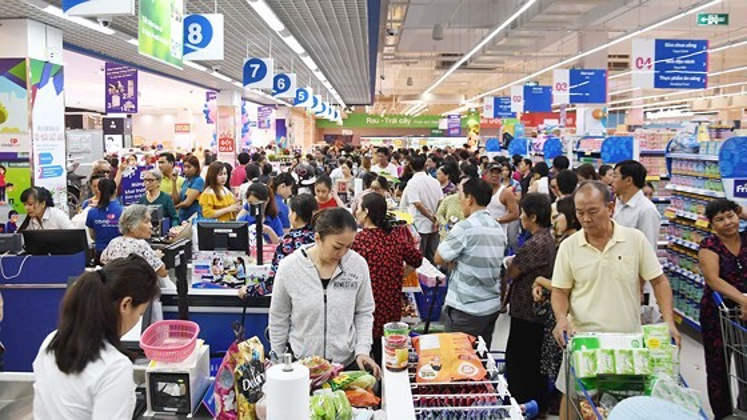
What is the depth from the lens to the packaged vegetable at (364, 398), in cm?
251.8
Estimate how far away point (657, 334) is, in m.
2.77
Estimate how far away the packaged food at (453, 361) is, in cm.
249.2
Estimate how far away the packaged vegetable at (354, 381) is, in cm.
260.5
